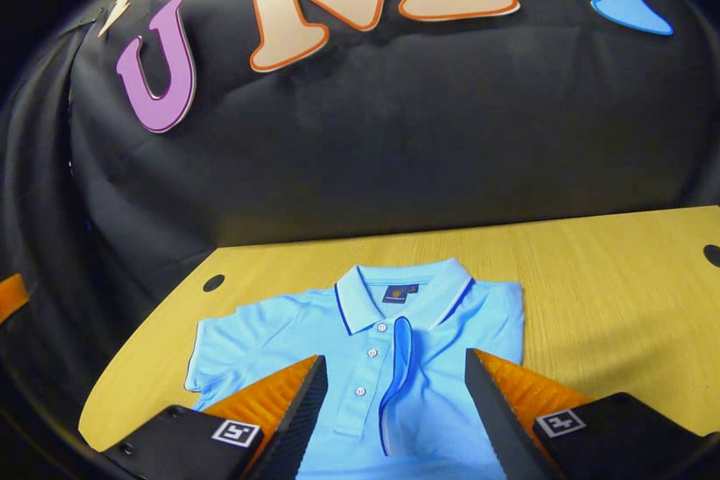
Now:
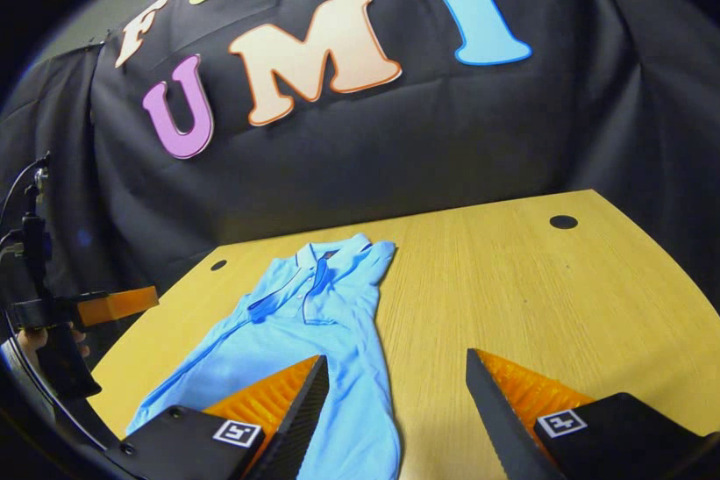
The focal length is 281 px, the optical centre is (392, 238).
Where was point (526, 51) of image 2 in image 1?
[660, 26]
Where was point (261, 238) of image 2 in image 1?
[274, 243]
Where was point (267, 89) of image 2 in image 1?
[285, 18]
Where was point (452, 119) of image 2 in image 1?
[590, 88]
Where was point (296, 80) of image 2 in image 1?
[337, 2]
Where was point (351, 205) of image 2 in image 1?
[419, 204]
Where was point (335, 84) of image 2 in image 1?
[406, 8]
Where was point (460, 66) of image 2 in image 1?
[601, 20]
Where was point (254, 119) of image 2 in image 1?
[260, 62]
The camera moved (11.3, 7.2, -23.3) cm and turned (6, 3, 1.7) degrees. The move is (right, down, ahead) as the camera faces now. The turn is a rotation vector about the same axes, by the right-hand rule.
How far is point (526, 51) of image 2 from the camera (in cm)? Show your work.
In image 1: (660, 26)
Lens distortion: too large to triangulate
Estimated depth ~ 39.9 cm
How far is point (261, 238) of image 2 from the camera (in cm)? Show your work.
In image 1: (274, 243)
Lens distortion: too large to triangulate
Estimated depth ~ 73.2 cm
